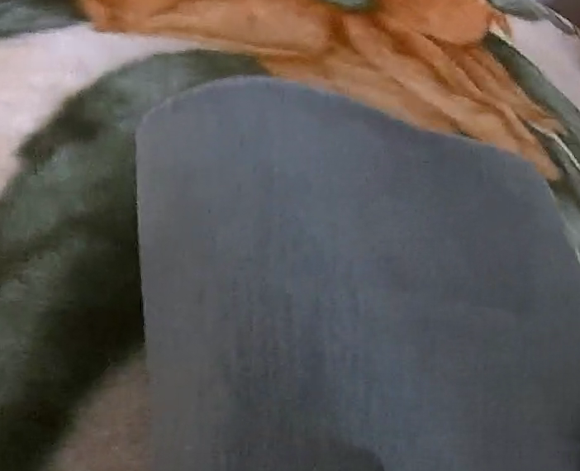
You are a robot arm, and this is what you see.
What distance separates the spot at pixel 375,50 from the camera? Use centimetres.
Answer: roughly 37.3 centimetres
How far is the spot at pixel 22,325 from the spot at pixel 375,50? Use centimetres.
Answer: roughly 33.0 centimetres
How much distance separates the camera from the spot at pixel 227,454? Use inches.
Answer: roughly 4.3 inches
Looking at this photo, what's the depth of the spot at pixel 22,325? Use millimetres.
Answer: roughly 127 millimetres
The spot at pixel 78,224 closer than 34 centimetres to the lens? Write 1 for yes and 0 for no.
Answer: 1
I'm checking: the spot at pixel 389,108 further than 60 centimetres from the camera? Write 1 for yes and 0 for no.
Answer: 0
